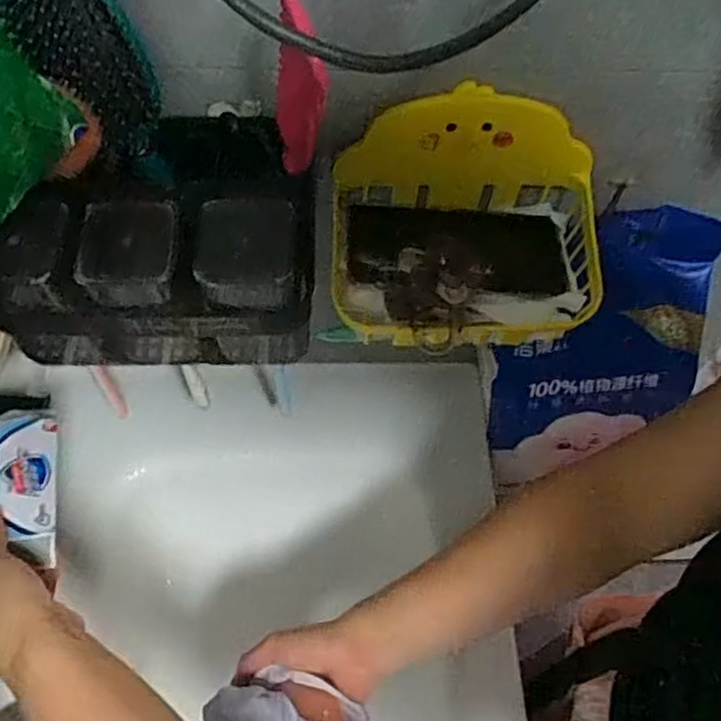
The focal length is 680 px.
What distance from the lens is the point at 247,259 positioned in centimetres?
43.6

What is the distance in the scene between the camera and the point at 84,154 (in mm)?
378

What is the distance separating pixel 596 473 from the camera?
17.81 inches

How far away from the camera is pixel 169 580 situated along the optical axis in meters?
0.702

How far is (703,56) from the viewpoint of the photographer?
1.443ft

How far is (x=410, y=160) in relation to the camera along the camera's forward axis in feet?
1.599

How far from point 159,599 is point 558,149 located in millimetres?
569

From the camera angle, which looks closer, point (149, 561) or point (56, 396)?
point (56, 396)

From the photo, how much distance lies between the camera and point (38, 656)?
1.098ft

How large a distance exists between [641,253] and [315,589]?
1.565 ft

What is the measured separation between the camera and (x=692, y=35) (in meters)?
0.427

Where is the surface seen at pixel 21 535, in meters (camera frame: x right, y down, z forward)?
(-0.213, 0.109, 0.422)

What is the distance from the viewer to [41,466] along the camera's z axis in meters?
0.463

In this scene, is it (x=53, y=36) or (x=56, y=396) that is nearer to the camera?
(x=53, y=36)

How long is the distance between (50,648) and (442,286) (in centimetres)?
30.9

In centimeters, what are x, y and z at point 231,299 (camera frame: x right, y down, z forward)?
(-8.3, -3.9, 43.1)

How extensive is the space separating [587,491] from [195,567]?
1.422 ft

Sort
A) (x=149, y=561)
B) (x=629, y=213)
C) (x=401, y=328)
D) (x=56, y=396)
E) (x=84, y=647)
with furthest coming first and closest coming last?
(x=149, y=561), (x=56, y=396), (x=629, y=213), (x=401, y=328), (x=84, y=647)

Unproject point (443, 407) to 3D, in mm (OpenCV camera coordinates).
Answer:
(86, 48, 706)

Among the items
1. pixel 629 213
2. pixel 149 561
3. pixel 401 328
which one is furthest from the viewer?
pixel 149 561

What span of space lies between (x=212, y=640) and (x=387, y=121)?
556 millimetres

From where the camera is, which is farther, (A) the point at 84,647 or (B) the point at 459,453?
(B) the point at 459,453

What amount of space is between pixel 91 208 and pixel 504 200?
30.2 cm
